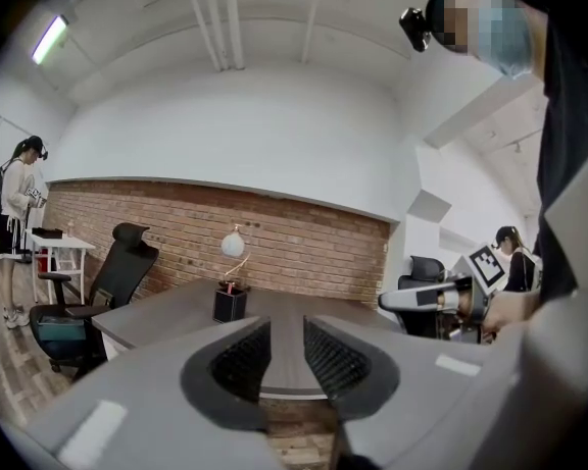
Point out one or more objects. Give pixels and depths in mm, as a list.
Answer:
- holder (229, 304): 468 mm

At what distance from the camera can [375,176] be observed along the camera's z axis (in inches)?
43.06

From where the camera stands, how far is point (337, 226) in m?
1.14

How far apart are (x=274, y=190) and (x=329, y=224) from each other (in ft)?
1.56

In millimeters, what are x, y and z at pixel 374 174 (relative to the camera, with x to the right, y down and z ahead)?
(625, -475, 1095)

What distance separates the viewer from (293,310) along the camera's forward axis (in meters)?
0.72

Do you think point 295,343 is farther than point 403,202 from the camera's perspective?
No

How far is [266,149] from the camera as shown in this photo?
1012 millimetres

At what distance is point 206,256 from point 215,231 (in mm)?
190

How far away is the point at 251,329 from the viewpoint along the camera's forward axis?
92 mm

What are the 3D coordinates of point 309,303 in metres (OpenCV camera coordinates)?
(0.097, 0.411, 0.870)

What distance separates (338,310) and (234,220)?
907 millimetres

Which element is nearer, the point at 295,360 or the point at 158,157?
the point at 295,360

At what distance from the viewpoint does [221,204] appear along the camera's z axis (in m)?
1.06

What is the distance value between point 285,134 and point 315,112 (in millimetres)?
374

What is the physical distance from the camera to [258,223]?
1.08 metres

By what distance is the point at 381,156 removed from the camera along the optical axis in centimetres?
113.0

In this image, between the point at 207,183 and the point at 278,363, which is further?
the point at 207,183
